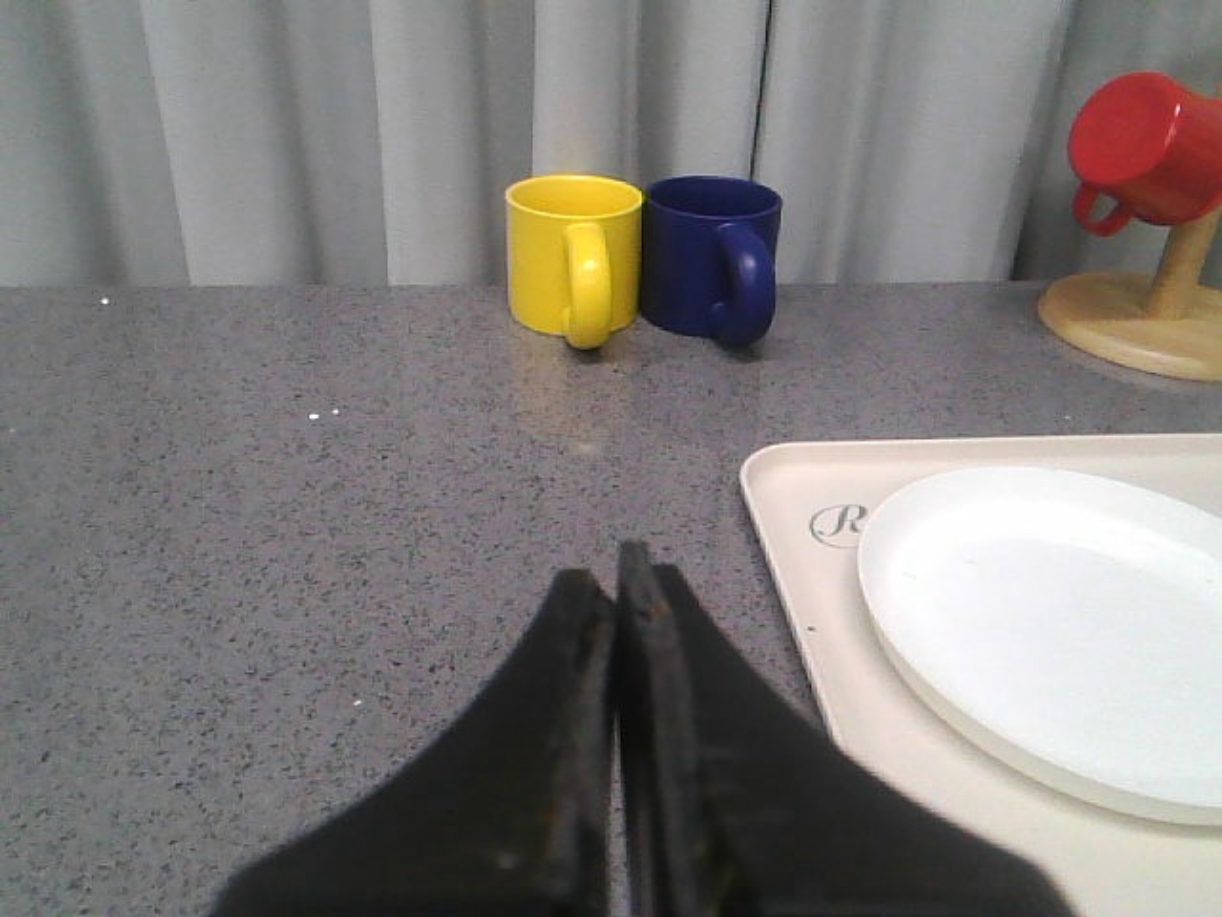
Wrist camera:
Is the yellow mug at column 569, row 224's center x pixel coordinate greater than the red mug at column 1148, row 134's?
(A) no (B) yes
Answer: A
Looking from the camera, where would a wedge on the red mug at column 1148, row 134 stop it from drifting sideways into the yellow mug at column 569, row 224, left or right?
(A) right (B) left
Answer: B
